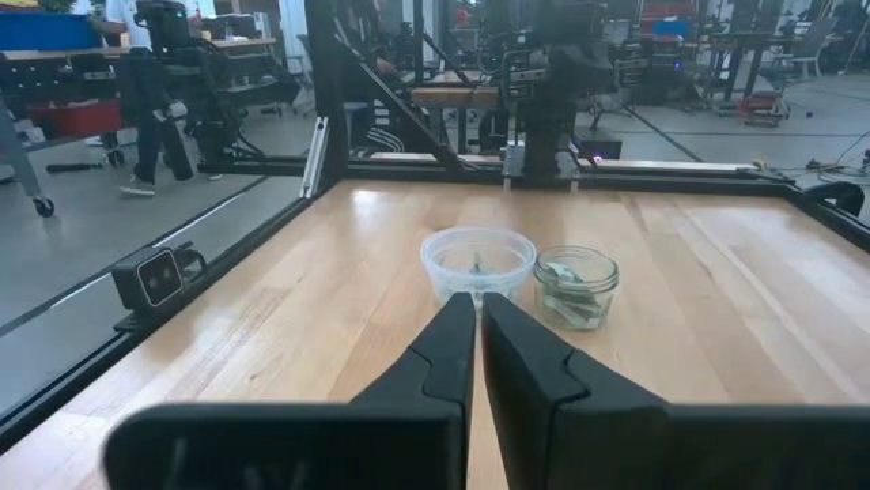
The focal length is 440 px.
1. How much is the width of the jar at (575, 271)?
64 mm.
